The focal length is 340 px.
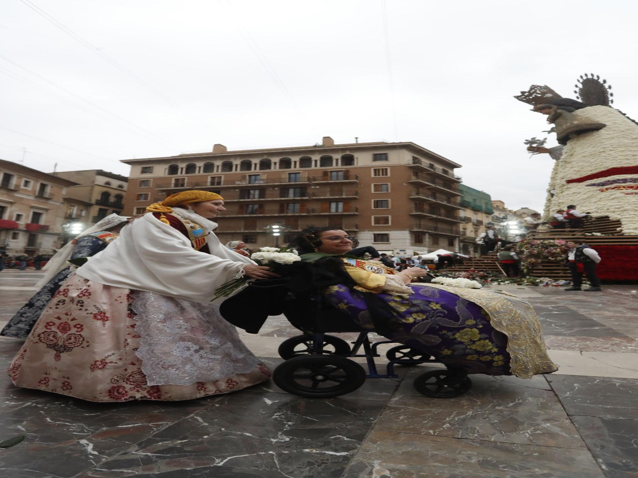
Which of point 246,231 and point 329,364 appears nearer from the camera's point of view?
point 329,364

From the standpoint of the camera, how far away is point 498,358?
2.02 m

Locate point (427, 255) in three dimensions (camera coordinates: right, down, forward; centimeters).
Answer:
(664, 99, 2112)

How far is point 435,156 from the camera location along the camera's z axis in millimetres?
41056

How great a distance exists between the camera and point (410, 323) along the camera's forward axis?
1.97 m

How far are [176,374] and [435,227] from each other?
4045cm

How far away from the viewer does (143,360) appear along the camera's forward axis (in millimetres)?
2024

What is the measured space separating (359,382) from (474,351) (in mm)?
699

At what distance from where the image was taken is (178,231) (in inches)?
94.5

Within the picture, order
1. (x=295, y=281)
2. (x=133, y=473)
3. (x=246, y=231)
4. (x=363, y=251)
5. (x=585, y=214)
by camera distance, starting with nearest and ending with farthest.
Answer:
(x=133, y=473)
(x=295, y=281)
(x=363, y=251)
(x=585, y=214)
(x=246, y=231)

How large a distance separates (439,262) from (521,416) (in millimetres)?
14883

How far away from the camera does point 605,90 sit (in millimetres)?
16947

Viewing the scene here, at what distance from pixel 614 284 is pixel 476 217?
43.1m

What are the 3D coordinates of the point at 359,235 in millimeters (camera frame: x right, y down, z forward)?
(4452, -396, 37456)

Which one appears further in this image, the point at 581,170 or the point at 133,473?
the point at 581,170

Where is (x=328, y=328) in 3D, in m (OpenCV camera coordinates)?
(0.06, 0.55, 2.09)

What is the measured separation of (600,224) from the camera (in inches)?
513

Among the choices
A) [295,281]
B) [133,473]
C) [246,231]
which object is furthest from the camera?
[246,231]

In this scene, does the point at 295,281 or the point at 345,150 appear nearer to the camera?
the point at 295,281

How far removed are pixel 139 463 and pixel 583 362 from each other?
10.7ft

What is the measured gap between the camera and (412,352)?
108 inches

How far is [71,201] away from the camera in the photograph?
1527 inches

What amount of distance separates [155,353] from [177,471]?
0.88 metres
